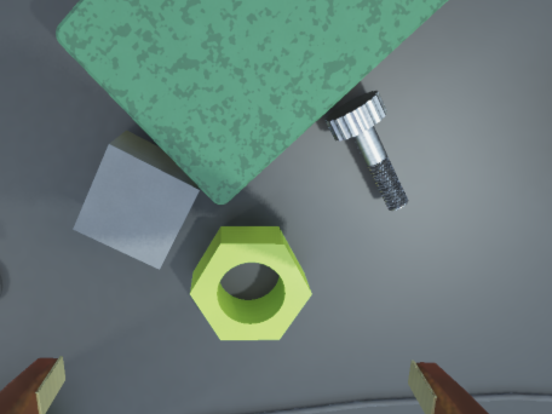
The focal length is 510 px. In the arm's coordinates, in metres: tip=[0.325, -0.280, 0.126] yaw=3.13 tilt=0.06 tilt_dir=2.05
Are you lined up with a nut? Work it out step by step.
Nut: at (257, 311)
Where the gripper would land: (233, 260)
Gap right in the image ≈ 0.010 m
Gap up in the image ≈ -0.017 m
Image right, in the arm's axes = (cos(yaw), sin(yaw)) = (cos(3.13), sin(3.13)) = (-1.000, 0.012)
Image up, in the arm's axes = (-sin(yaw), cos(yaw)) = (-0.012, -1.000)
Move = gap right * image right + gap up * image up = 0.010 * (-1.000, 0.012) + (-0.017) * (-0.012, -1.000) = (-0.010, 0.017) m
New position = tip + move = (0.325, -0.280) + (-0.010, 0.017) = (0.315, -0.263) m
Length of the move = sqrt((-0.010)^2 + 0.017^2) = 0.01972 m
Lined up (within 0.02 m)? 0.01972 < 0.02, so yes
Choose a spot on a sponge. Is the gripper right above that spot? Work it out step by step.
Sponge: at (235, 67)
Where the gripper would land: (233, 260)
Gap right in the image ≈ 0.000 m
Gap up in the image ≈ 0.071 m
Image right, in the arm's axes = (cos(yaw), sin(yaw)) = (cos(3.13), sin(3.13)) = (-1.000, 0.012)
Image up, in the arm's axes = (-sin(yaw), cos(yaw)) = (-0.012, -1.000)
Move = gap right * image right + gap up * image up = 0.000 * (-1.000, 0.012) + 0.071 * (-0.012, -1.000) = (-0.001, -0.071) m
New position = tip + move = (0.325, -0.280) + (-0.001, -0.071) = (0.324, -0.351) m
Length of the move = sqrt((-0.001)^2 + (-0.071)^2) = 0.071 m
Lined up (within 0.02 m)? 0.071 >= 0.02, so no
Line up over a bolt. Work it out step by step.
Bolt: at (361, 127)
Where the gripper would land: (233, 260)
Gap right in the image ≈ 0.040 m
Gap up in the image ≈ 0.053 m
Image right, in the arm's axes = (cos(yaw), sin(yaw)) = (cos(3.13), sin(3.13)) = (-1.000, 0.012)
Image up, in the arm's axes = (-sin(yaw), cos(yaw)) = (-0.012, -1.000)
Move = gap right * image right + gap up * image up = 0.040 * (-1.000, 0.012) + 0.053 * (-0.012, -1.000) = (-0.041, -0.053) m
New position = tip + move = (0.325, -0.280) + (-0.041, -0.053) = (0.284, -0.333) m
Length of the move = sqrt((-0.041)^2 + (-0.053)^2) = 0.067 m
Lined up already (within 0.02 m)? 0.067 >= 0.02, so no
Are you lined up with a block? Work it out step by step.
Block: at (137, 200)
Where the gripper would land: (233, 260)
Gap right in the image ≈ -0.030 m
Gap up in the image ≈ 0.032 m
Image right, in the arm's axes = (cos(yaw), sin(yaw)) = (cos(3.13), sin(3.13)) = (-1.000, 0.012)
Image up, in the arm's axes = (-sin(yaw), cos(yaw)) = (-0.012, -1.000)
Move = gap right * image right + gap up * image up = -0.030 * (-1.000, 0.012) + 0.032 * (-0.012, -1.000) = (0.030, -0.032) m
New position = tip + move = (0.325, -0.280) + (0.030, -0.032) = (0.355, -0.312) m
Length of the move = sqrt(0.030^2 + (-0.032)^2) = 0.044 m
Lined up (within 0.02 m)? 0.044 >= 0.02, so no
